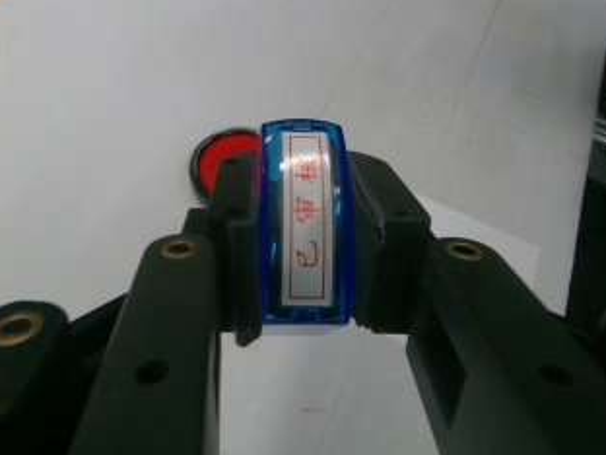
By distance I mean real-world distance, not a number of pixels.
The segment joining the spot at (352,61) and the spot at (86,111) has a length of 21.7 cm.
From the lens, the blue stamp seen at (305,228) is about 10.2 cm away.
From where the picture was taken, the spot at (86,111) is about 29.8 cm away.
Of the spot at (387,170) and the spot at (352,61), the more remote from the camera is the spot at (352,61).
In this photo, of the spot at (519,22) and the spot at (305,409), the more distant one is the spot at (519,22).
